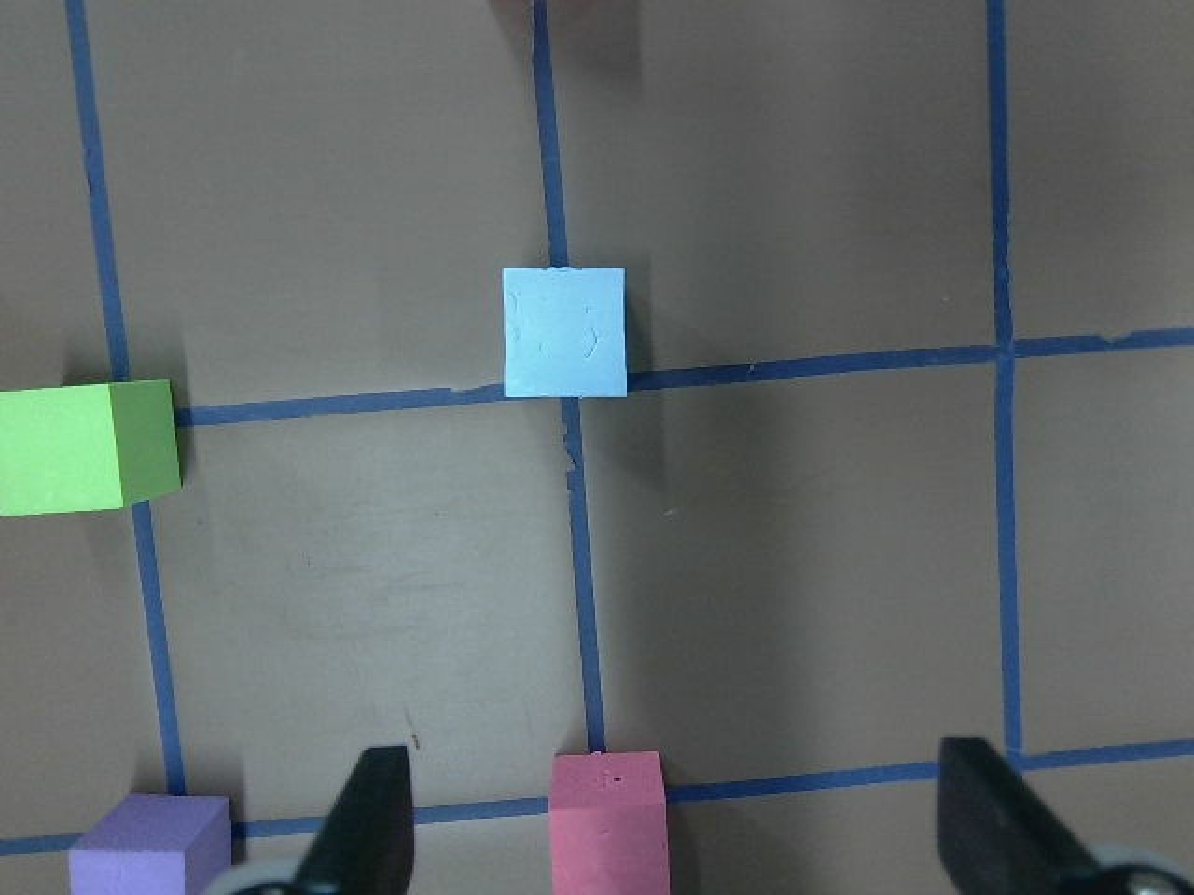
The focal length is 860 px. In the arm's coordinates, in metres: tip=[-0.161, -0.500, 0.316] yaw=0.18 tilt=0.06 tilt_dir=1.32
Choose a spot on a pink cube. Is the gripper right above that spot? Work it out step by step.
Pink cube: pixel (609, 821)
Spot straight below the gripper: (614, 521)
Error right in the image ~ -0.006 m
Error up in the image ~ -0.145 m
Image right, in the arm's axes = (cos(yaw), sin(yaw)) = (cos(0.18), sin(0.18)) = (0.984, 0.179)
Image up, in the arm's axes = (-sin(yaw), cos(yaw)) = (-0.179, 0.984)
Move = error right * image right + error up * image up = -0.006 * (0.984, 0.179) + (-0.145) * (-0.179, 0.984) = (0.020, -0.144) m
New position = tip + move = (-0.161, -0.500) + (0.020, -0.144) = (-0.141, -0.644) m
Distance to move = sqrt(0.020**2 + (-0.144)**2) = 0.145 m
Lined up (within 0.02 m)? 0.145 >= 0.02, so no
